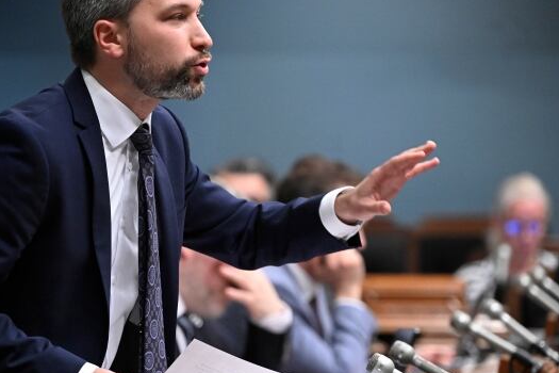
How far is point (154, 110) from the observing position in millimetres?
5375

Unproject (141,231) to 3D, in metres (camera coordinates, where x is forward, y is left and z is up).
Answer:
(4.98, 0.25, -0.08)

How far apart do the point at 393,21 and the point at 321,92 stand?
701 millimetres

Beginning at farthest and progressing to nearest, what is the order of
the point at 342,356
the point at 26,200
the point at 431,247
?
the point at 431,247
the point at 342,356
the point at 26,200

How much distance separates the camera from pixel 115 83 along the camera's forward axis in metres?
5.08

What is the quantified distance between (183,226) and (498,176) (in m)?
13.4

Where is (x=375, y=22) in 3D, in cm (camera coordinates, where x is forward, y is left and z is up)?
(1878, -65, 111)

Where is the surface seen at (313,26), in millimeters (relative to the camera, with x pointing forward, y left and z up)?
(18867, -232, 1089)

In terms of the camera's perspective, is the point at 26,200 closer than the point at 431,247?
Yes

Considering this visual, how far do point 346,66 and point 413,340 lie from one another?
41.4ft

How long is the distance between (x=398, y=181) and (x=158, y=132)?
0.61 m

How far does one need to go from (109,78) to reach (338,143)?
13.8m

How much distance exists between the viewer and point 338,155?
18.9m

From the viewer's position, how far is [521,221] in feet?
46.0

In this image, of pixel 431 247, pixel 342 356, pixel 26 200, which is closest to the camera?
pixel 26 200

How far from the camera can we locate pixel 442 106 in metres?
18.7

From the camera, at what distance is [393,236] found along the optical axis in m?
17.2

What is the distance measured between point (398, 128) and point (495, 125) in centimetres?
66

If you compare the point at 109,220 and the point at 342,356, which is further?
the point at 342,356

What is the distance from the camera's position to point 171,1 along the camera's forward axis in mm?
5036

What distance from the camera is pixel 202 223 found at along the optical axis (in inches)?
217

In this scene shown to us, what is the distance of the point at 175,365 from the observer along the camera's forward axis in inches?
172

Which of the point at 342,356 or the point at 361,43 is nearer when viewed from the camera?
the point at 342,356
